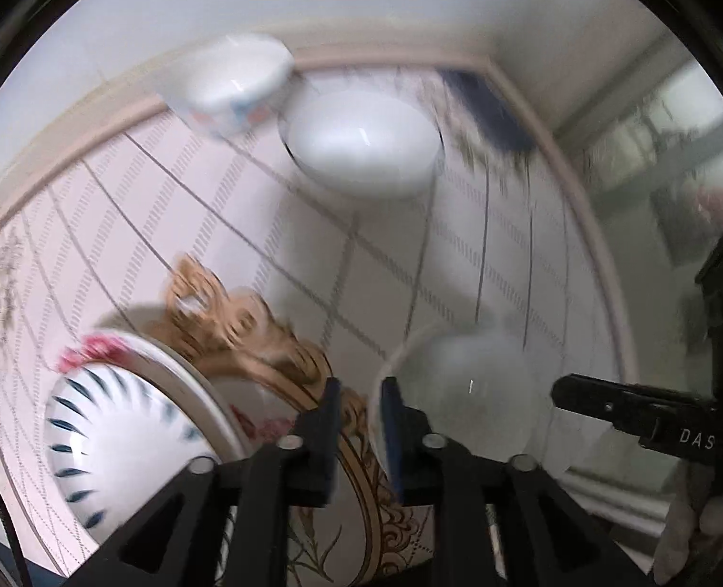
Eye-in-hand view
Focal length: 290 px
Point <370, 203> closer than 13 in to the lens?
yes
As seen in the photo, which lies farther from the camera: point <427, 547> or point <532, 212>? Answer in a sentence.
In terms of distance to the camera, between point <427, 547> and point <532, 212> the larger belongs to point <532, 212>.
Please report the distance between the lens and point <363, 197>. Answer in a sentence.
Along the camera's viewing axis, point <363, 197> is 9.7 in out.
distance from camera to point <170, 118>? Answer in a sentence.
Point <170, 118> appears at a camera distance of 9.1 in.
